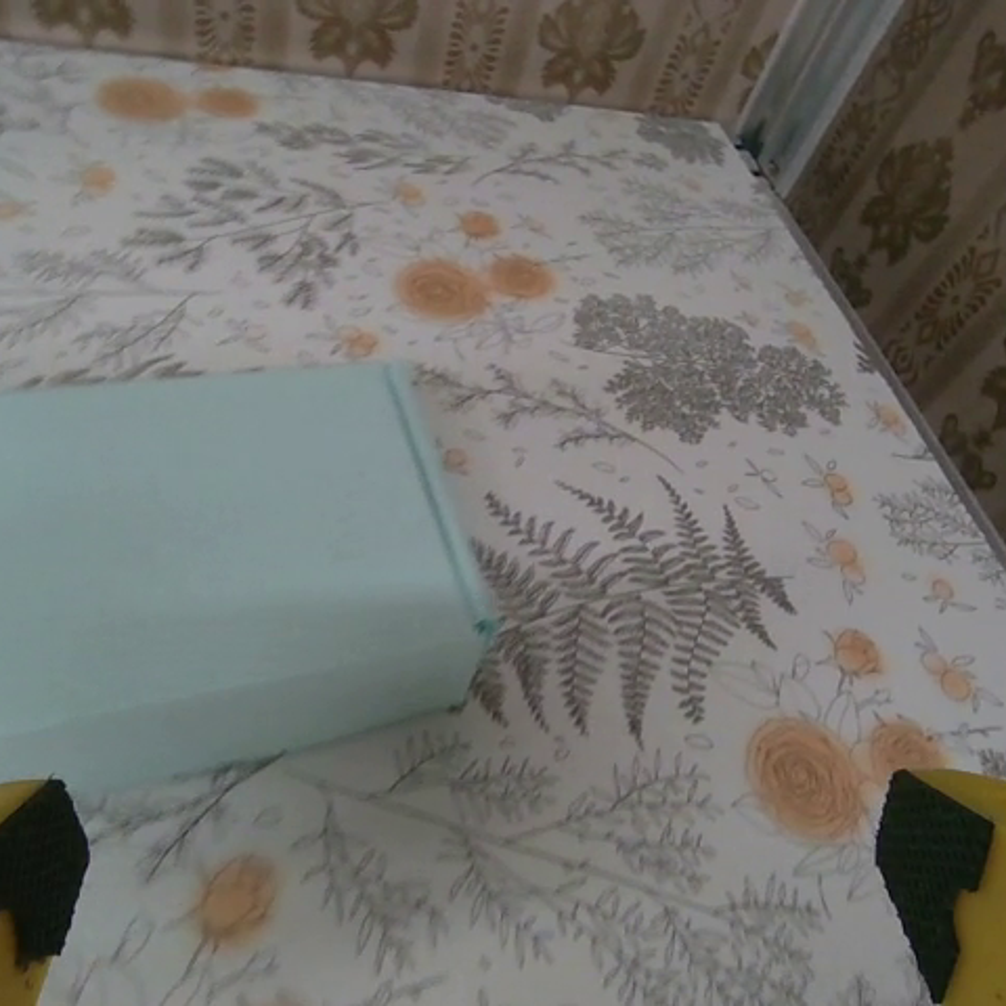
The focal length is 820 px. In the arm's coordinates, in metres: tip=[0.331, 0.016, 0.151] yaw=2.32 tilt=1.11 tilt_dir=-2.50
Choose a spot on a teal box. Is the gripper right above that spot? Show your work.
Teal box: at (105, 585)
Spot straight below the gripper: (364, 986)
Error right in the picture ≈ -0.074 m
Error up in the picture ≈ 0.078 m
Picture right, in the arm's axes = (cos(yaw), sin(yaw)) = (cos(2.32), sin(2.32)) = (-0.681, 0.732)
Picture up, in the arm's axes = (-sin(yaw), cos(yaw)) = (-0.732, -0.681)
Move = error right × picture right + error up × picture up = -0.074 × (-0.681, 0.732) + 0.078 × (-0.732, -0.681) = (-0.007, -0.107) m
New position = tip + move = (0.331, 0.016) + (-0.007, -0.107) = (0.324, -0.091) m
Length of the move = √((-0.007)² + (-0.107)²) = 0.107 m
Lined up (within 0.02 m)? 0.107 ≥ 0.02, so no
